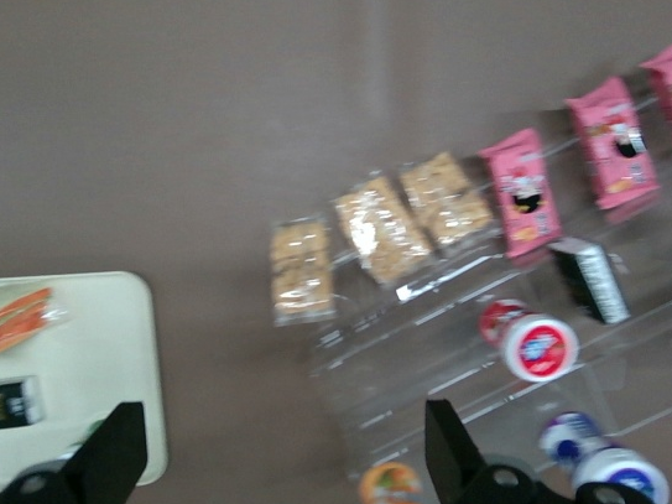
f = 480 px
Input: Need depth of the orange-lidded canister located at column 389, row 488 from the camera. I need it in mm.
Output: 400 millimeters
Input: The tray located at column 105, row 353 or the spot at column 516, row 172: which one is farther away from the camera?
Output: The tray located at column 105, row 353
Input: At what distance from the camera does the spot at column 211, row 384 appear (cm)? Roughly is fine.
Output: 58 centimeters
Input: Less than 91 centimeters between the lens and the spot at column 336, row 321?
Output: Yes
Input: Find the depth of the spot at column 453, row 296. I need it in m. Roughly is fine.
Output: 0.57 meters
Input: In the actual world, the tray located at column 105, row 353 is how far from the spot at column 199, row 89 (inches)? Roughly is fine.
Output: 13 inches
